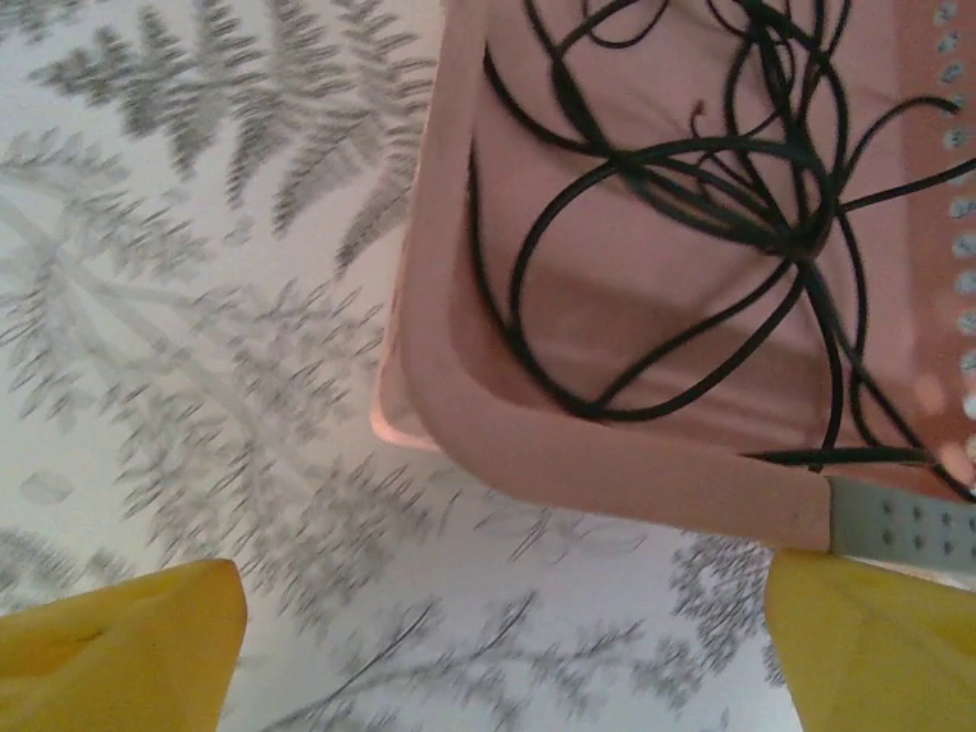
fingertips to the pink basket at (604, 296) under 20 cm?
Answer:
yes
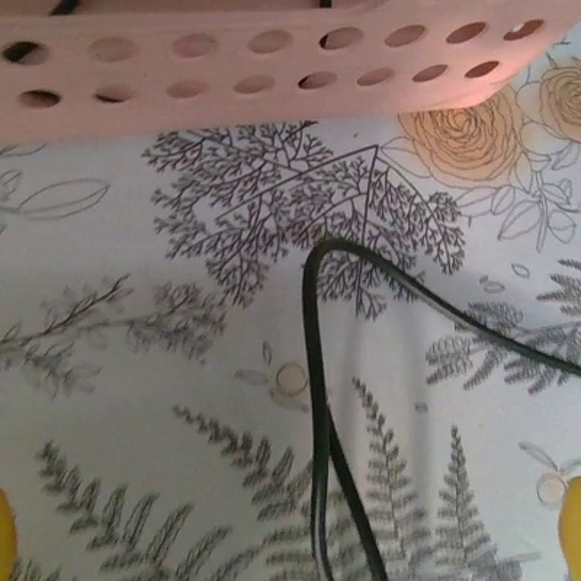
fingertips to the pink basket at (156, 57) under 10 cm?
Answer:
yes
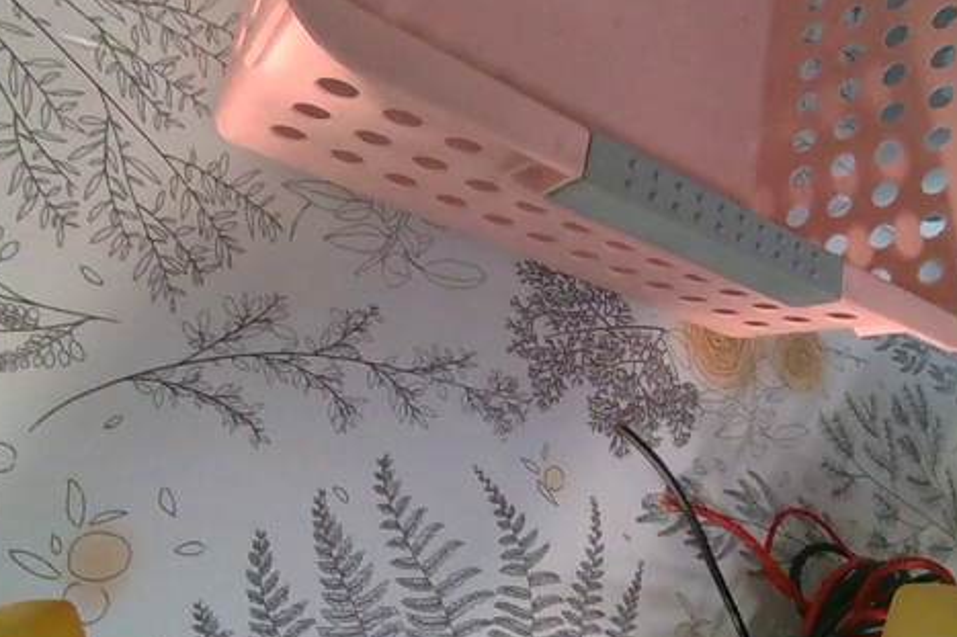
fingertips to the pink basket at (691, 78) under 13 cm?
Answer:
no
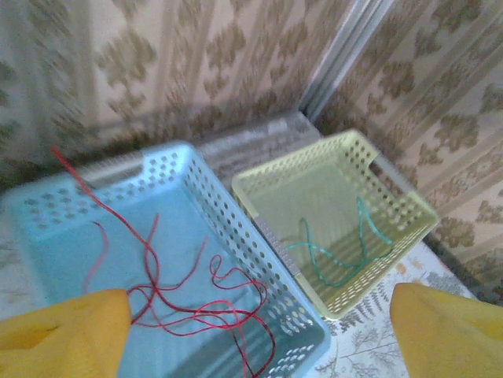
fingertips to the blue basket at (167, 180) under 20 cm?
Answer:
no
